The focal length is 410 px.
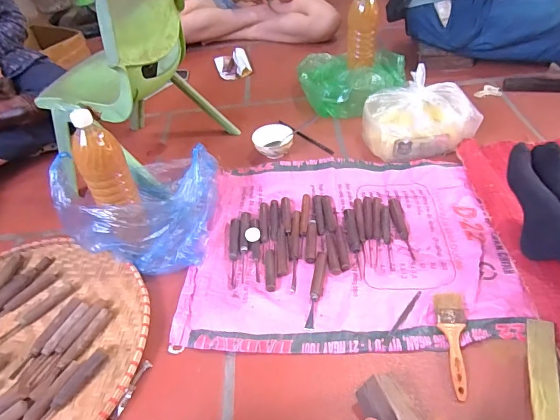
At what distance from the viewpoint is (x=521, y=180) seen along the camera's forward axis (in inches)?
28.16

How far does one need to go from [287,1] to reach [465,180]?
107.1cm

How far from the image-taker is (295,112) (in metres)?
1.282

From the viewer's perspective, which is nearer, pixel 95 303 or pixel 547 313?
pixel 547 313

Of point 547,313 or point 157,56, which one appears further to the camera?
point 157,56

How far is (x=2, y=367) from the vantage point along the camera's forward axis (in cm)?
70.9

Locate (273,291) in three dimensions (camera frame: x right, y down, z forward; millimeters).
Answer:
(-13, 157, 784)

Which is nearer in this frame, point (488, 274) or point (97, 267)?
point (488, 274)

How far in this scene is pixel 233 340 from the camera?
0.709 metres

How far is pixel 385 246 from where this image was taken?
32.89 inches

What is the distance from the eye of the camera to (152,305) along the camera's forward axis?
29.80 inches

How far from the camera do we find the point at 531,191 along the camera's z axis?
2.326ft

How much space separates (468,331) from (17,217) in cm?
110.3

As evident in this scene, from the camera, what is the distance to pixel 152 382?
2.229ft

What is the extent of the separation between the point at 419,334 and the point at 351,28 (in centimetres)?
88.4

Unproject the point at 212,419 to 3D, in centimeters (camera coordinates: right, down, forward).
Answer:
(-10.4, 32.4, 63.1)

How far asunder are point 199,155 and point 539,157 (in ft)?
2.191

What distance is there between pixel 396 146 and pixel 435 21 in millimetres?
533

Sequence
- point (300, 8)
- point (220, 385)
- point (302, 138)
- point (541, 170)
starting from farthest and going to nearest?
point (300, 8), point (302, 138), point (541, 170), point (220, 385)

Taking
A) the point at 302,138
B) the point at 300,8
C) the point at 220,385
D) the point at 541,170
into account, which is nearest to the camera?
the point at 220,385

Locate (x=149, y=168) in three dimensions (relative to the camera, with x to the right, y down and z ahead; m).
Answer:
(-0.296, -0.093, 0.924)

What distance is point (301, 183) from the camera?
3.211ft

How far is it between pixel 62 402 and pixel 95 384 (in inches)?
2.04
